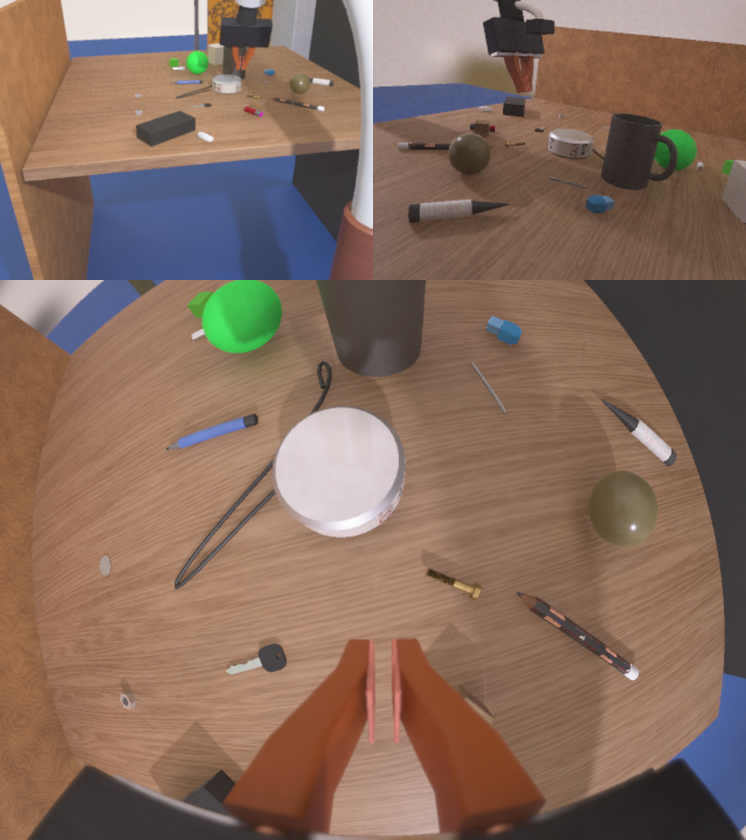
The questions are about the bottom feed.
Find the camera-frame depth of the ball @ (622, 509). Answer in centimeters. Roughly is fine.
Maybe 14 cm.
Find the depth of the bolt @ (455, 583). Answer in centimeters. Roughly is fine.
Maybe 19 cm.
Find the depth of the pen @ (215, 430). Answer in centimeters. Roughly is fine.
Maybe 21 cm.
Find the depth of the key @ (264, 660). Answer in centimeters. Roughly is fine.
Maybe 20 cm.
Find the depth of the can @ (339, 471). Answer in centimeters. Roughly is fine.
Maybe 17 cm.
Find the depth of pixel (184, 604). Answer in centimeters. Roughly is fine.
Maybe 21 cm.
